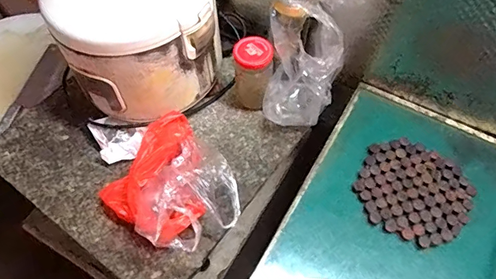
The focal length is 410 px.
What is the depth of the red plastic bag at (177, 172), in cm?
61.5
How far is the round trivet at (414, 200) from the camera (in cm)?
64.3
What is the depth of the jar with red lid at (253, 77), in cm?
71.2
